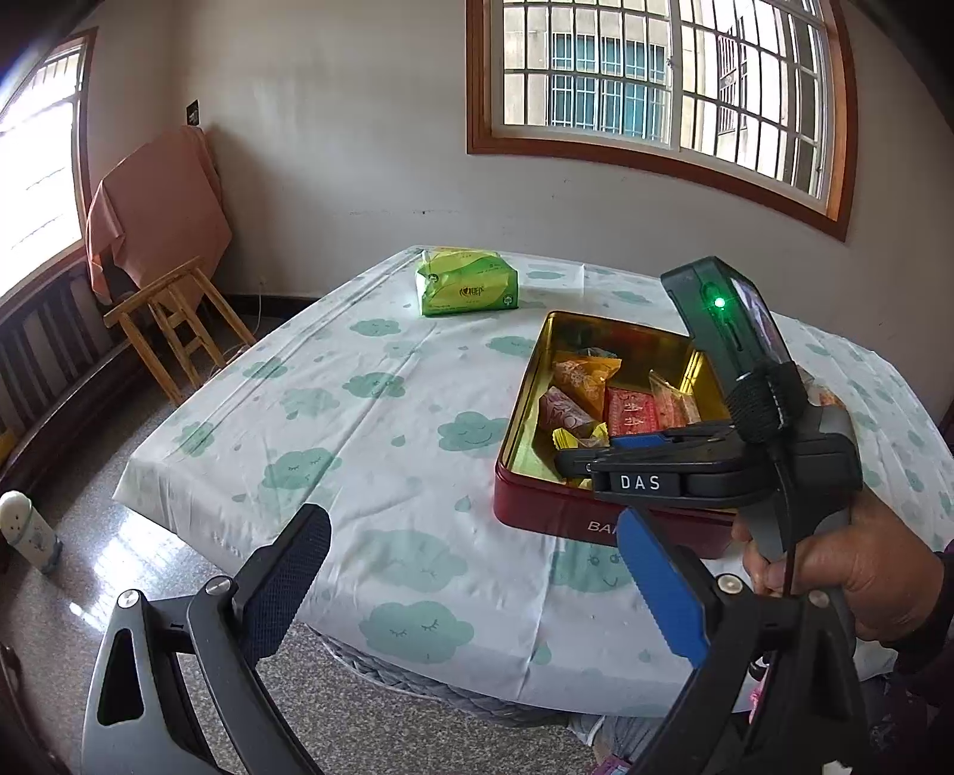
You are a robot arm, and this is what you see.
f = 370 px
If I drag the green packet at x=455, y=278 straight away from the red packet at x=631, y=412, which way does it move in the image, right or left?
left
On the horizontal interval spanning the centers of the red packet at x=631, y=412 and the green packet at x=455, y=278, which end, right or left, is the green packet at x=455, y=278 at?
left
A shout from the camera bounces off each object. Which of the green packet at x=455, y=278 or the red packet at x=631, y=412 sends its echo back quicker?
the red packet
